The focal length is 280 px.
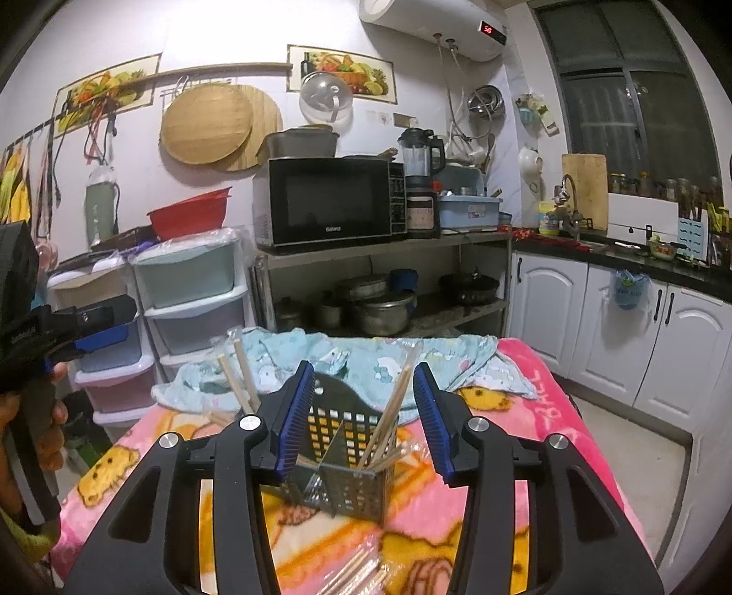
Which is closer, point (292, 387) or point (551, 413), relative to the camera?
point (292, 387)

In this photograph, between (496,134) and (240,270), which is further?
(496,134)

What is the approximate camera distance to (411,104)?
1.232 meters

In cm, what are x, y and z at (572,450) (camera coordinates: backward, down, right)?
(-5.8, 4.5, 6.3)

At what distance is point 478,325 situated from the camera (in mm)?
1467

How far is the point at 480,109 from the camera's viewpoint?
1.300 metres

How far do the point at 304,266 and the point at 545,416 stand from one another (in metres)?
1.040

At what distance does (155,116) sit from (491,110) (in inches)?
67.21

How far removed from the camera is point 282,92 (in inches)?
36.70

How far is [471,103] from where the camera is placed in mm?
1328

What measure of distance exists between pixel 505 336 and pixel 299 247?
46.45 inches

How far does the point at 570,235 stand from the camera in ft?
4.295

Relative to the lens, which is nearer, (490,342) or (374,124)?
(490,342)

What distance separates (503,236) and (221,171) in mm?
1274

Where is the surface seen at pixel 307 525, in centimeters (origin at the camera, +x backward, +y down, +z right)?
(-24.1, 25.6, -6.4)

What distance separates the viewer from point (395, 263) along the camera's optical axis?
4.584 ft

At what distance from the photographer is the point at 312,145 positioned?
29.27 inches

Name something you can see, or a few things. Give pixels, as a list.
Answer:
- holder [348, 462]
